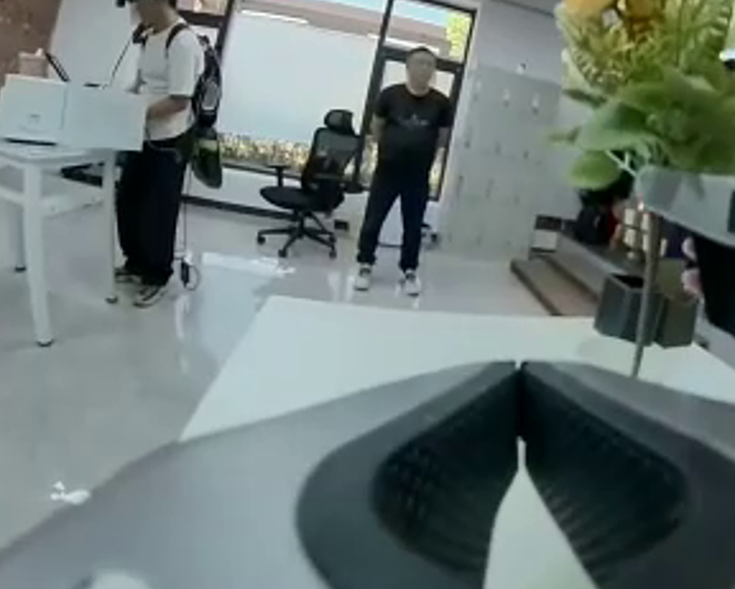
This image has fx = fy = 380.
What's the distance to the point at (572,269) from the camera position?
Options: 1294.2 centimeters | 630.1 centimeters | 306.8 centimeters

306.8 centimeters

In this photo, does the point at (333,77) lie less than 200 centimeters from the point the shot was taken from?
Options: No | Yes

No

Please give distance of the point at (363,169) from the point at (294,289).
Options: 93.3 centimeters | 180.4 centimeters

180.4 centimeters

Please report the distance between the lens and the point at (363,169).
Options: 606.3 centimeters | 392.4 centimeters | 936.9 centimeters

392.4 centimeters

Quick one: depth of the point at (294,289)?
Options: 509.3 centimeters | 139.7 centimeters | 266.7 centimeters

266.7 centimeters

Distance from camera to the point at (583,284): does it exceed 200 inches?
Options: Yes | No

No

